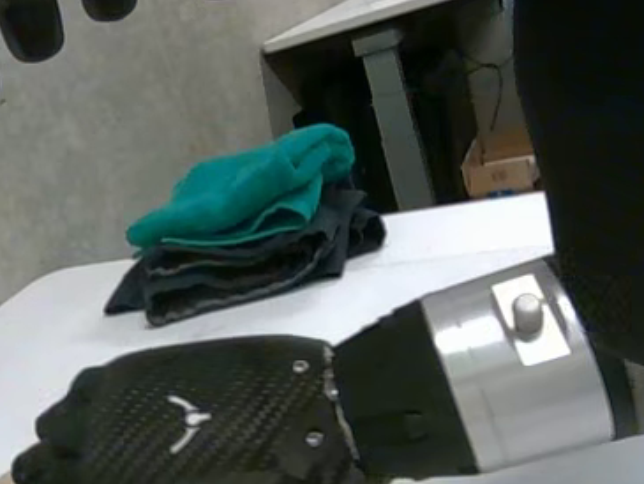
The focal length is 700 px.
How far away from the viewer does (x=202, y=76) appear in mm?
1471

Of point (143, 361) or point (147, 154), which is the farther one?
point (147, 154)

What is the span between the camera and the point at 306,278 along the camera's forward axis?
659 millimetres

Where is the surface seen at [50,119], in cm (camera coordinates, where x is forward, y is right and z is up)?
(101.5, -41.2, 18.7)

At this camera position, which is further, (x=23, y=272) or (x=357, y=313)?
(x=23, y=272)

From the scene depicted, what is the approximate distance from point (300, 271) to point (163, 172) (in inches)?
28.18

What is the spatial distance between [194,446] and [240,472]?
18 millimetres

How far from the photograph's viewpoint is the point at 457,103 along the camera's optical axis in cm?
206.7

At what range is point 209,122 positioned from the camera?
147.1 cm

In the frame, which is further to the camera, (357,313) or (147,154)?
(147,154)

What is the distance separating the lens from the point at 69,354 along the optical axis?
2.159ft

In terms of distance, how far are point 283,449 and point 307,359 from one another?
3.6 cm

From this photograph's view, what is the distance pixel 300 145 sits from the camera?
2.241 ft

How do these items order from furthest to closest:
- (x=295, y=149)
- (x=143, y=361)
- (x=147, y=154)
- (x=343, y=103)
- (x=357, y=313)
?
(x=343, y=103) → (x=147, y=154) → (x=295, y=149) → (x=357, y=313) → (x=143, y=361)

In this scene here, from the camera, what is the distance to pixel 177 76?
1378mm

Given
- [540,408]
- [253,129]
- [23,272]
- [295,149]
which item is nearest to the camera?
[540,408]

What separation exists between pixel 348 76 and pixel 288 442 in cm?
178.8

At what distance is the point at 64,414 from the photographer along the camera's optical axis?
25.5 centimetres

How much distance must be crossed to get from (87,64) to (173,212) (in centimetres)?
57.1

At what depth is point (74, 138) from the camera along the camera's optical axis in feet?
3.485

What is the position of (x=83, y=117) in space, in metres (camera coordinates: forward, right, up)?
(1.091, -0.386, 0.203)

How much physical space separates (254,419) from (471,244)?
0.443m

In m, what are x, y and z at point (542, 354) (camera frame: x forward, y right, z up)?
(0.219, 0.066, -0.034)
